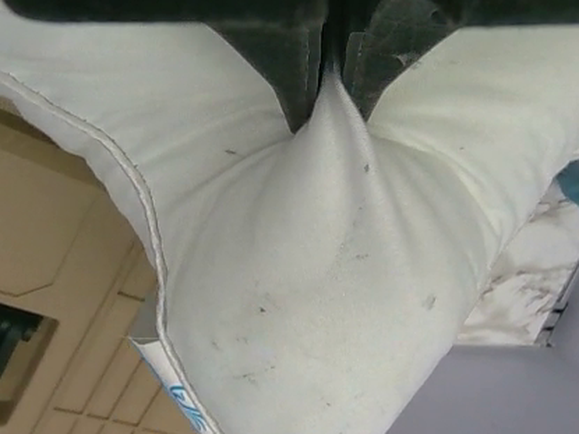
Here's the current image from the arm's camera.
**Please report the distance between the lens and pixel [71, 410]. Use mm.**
Around 320 millimetres.

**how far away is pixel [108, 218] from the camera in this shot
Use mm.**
Around 276 millimetres.

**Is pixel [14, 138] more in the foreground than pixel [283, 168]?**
No.

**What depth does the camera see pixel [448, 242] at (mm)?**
Around 150 millimetres.

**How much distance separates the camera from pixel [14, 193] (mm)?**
Around 260 millimetres.

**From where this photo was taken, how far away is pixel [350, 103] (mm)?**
Around 112 millimetres.

